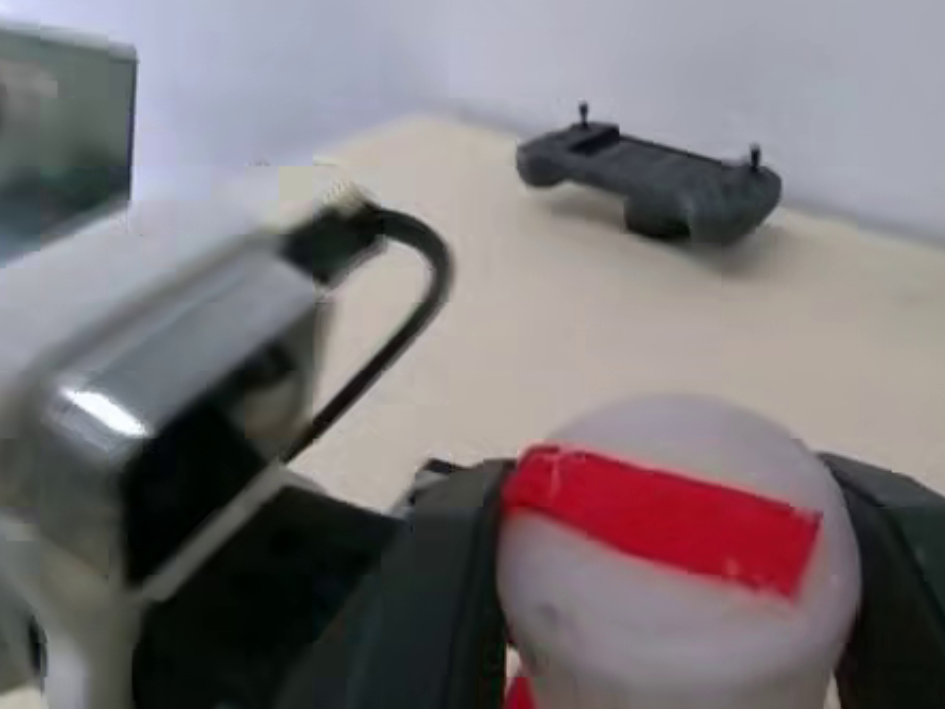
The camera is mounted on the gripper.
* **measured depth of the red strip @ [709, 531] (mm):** 79
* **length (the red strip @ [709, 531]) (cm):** 3.1
